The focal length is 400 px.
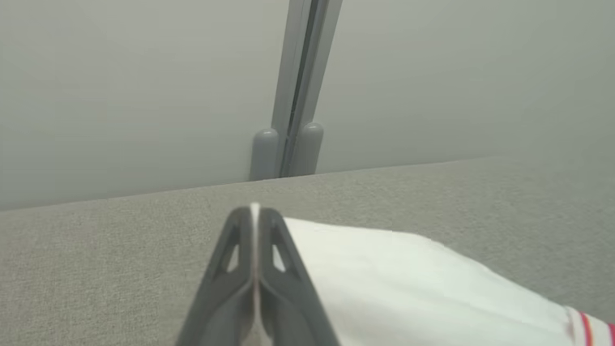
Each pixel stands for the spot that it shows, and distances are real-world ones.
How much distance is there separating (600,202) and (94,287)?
39.9 cm

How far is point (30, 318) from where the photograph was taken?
16.6cm

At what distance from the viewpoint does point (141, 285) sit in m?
0.194

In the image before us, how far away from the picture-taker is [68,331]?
165 millimetres

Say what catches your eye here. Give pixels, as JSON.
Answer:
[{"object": "metal post", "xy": [311, 27]}, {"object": "white sleeve", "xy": [433, 311]}]

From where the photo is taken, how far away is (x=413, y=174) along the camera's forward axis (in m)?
0.336

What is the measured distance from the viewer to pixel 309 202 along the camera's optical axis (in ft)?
0.913

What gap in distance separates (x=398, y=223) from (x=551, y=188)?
0.563 feet

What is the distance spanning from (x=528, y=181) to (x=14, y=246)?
39.2 cm

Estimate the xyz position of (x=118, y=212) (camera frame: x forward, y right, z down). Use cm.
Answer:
(23.6, -11.8, 2.5)

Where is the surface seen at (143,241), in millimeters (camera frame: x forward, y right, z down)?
(219, -94, 40)

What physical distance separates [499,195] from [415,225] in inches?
3.91

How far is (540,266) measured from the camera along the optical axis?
270 mm

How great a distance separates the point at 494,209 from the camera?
0.315 m

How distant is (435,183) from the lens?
0.330 metres
